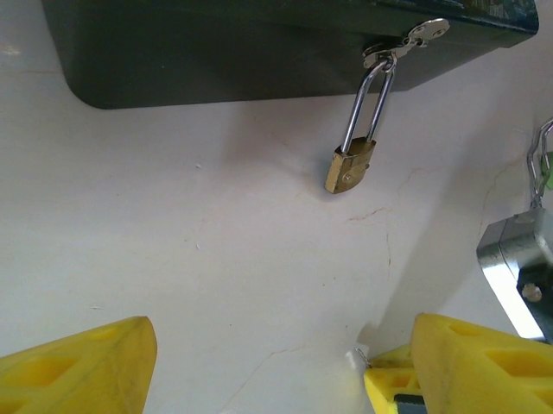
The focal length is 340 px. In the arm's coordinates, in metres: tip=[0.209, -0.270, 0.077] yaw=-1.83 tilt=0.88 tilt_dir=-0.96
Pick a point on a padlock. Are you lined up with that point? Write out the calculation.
Padlock: at (352, 155)
Going straight down, the gripper lands at: (190, 312)
Gap right in the image: about 0.074 m
Gap up in the image: about 0.076 m
Image right, in the arm's axes = (cos(yaw), sin(yaw)) = (cos(-1.83), sin(-1.83)) = (-0.256, -0.967)
Image up, in the arm's axes = (-sin(yaw), cos(yaw)) = (0.967, -0.256)
Move = gap right * image right + gap up * image up = 0.074 * (-0.256, -0.967) + 0.076 * (0.967, -0.256) = (0.055, -0.091) m
New position = tip + move = (0.209, -0.270) + (0.055, -0.091) = (0.264, -0.361) m
Distance to move = sqrt(0.055^2 + (-0.091)^2) = 0.106 m
Lined up (within 0.02 m)? 0.106 >= 0.02, so no
